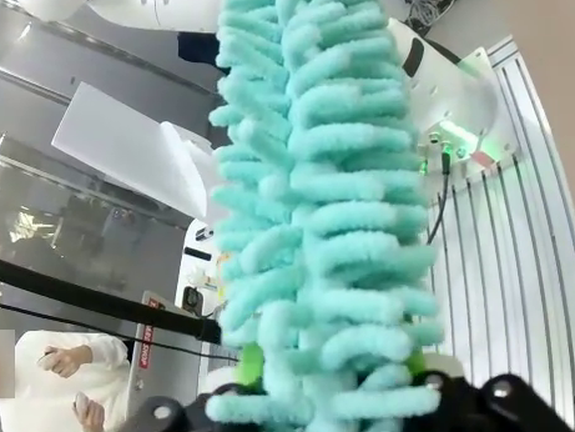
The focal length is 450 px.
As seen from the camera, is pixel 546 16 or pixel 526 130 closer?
pixel 546 16

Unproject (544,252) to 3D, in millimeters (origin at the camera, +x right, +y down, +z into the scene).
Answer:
(285, 41, 450)

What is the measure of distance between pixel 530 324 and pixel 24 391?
1206 mm

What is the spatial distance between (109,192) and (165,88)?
90.2cm

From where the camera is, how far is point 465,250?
538 millimetres

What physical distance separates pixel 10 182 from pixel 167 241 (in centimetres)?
109.5

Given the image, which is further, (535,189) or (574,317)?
(535,189)

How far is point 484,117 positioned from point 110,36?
3021 millimetres

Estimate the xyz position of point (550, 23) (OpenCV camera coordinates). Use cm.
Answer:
(29.3, -21.1, 41.3)

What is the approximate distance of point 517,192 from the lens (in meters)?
0.50

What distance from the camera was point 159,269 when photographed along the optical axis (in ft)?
9.44

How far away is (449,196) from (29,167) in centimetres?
262.8

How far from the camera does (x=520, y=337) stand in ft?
1.40

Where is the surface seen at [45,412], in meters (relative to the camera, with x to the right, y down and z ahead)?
(-0.658, 0.543, 1.047)

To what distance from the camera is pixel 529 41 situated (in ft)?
1.42

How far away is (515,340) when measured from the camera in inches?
17.04

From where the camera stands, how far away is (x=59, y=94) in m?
2.66

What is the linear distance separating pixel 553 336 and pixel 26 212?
108.24 inches

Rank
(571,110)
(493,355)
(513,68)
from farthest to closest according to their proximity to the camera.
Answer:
(513,68), (493,355), (571,110)

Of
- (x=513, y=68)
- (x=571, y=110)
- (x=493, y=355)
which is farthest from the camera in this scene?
(x=513, y=68)

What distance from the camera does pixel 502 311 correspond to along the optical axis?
46.1cm

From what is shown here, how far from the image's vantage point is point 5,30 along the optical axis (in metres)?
2.48
